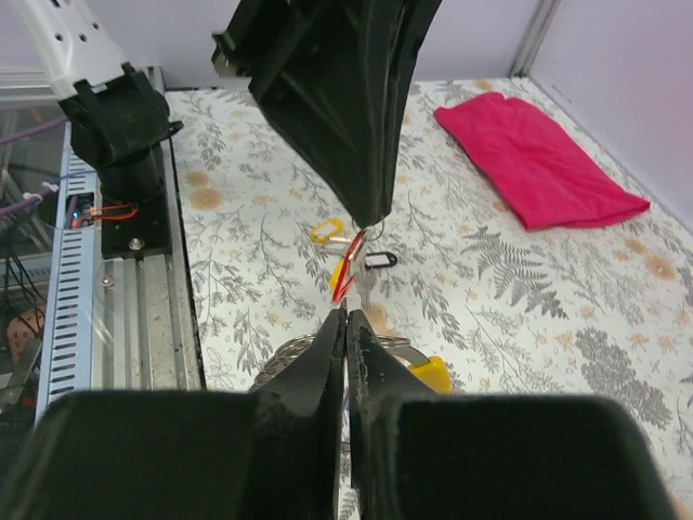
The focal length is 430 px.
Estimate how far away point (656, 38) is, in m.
0.655
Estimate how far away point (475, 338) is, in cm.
45.7
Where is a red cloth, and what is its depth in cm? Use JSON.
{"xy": [549, 181], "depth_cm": 62.6}
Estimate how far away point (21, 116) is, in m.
0.601
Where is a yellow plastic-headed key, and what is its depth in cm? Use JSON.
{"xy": [431, 373], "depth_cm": 18.2}
